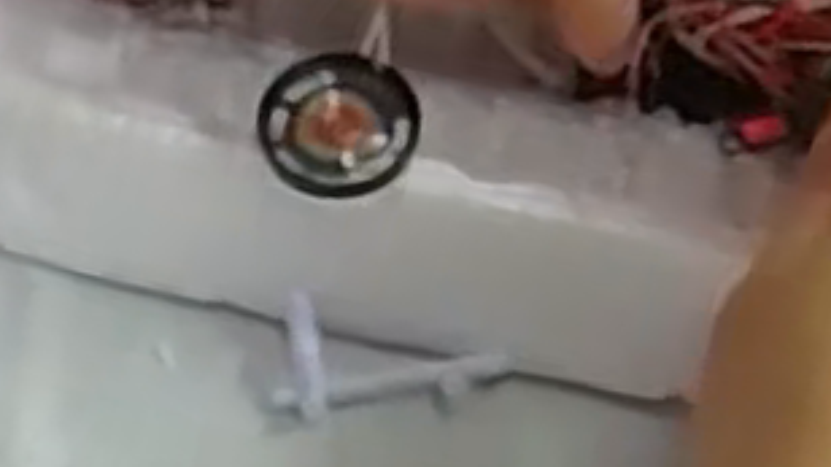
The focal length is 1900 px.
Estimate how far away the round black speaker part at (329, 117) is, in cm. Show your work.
Edge pixels: (256, 125), (421, 125)
Real size ≈ 2.7 cm
Apparent size = 421 - 256 = 165 px
Depth = focal length * real size / apparent size = 1900 * 2.7 / 165 = 31.1 cm
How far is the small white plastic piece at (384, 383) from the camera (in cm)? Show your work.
Edge pixels: (285, 306), (508, 376)
Real size ≈ 4.0 cm
Apparent size = sqrt((508 - 285)^2 + (376 - 306)^2) = 234 px
Depth = focal length * real size / apparent size = 1900 * 4.0 / 234 = 32.5 cm
